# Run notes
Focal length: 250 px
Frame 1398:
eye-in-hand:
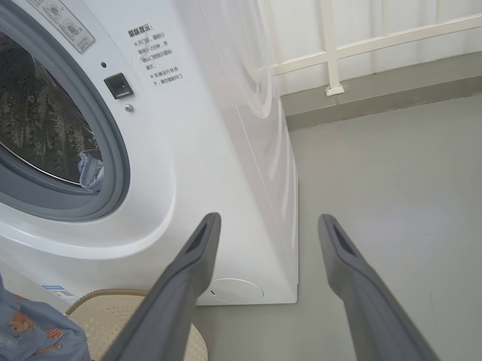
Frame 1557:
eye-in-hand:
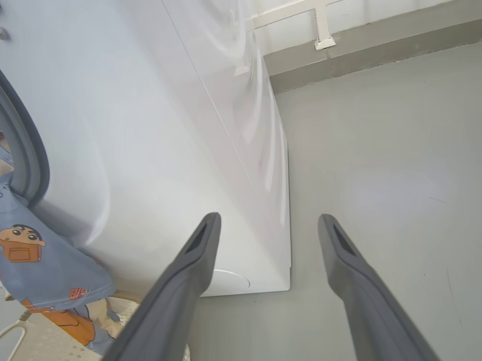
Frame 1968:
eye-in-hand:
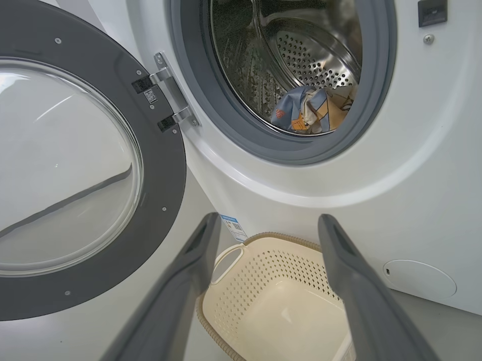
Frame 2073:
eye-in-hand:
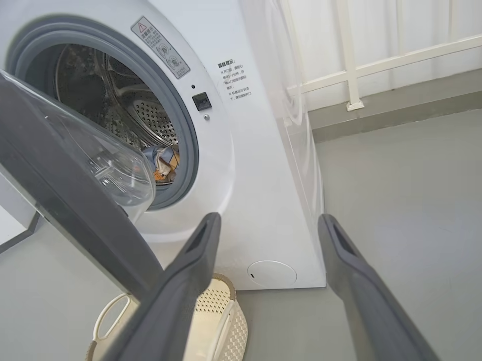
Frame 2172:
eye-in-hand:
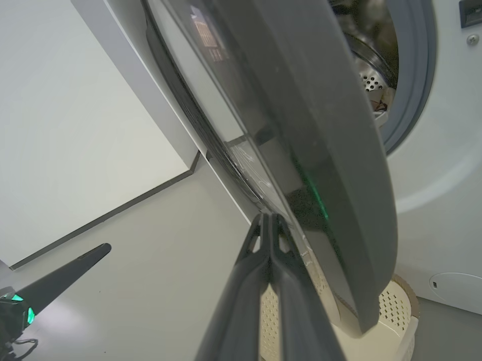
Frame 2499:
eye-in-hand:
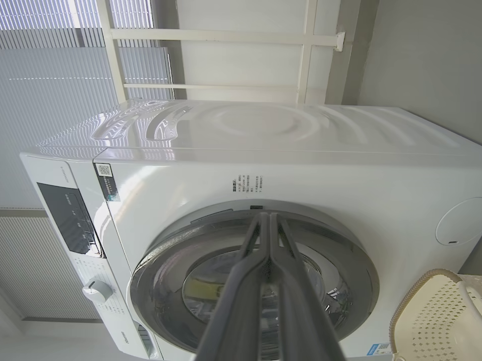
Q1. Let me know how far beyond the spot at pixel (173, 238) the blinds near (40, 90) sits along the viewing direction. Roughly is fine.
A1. That's about 30 in.

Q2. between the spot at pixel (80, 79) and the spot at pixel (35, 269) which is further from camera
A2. The spot at pixel (35, 269) is the more distant one.

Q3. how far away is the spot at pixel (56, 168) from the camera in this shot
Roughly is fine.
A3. The spot at pixel (56, 168) sits about 15 in away.

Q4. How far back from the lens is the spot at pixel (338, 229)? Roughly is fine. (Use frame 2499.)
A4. Roughly 14 in from the viewpoint.

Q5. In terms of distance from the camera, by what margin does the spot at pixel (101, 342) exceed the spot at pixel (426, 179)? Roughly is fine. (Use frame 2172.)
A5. It's 19 in deeper.

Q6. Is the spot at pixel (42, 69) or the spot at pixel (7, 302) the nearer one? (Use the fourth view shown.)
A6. The spot at pixel (42, 69) is closest.

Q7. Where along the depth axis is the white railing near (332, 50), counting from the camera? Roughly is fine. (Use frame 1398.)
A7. 34 in or so.

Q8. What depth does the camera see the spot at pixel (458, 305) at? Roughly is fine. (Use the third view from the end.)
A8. I'd say 15 in.

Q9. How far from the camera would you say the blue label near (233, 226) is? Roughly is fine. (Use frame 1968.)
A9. I'd estimate 26 in.

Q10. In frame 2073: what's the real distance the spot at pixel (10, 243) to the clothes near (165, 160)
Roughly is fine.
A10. Somewhere around 55 in.

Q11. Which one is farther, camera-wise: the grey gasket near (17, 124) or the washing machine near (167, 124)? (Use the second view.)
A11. The grey gasket is the farther one.

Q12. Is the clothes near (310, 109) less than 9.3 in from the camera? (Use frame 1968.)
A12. no

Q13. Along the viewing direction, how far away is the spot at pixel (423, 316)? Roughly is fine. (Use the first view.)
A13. The camera is 14 in from the spot at pixel (423, 316).

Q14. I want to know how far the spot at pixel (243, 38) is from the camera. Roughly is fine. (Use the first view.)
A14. Its depth is about 13 in.

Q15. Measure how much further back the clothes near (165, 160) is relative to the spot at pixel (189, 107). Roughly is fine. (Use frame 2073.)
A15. I'd say 7 in.

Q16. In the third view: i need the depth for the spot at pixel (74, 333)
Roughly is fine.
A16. 28 in.

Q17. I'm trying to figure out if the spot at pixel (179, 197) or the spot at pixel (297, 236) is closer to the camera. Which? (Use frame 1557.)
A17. Going with the spot at pixel (179, 197).

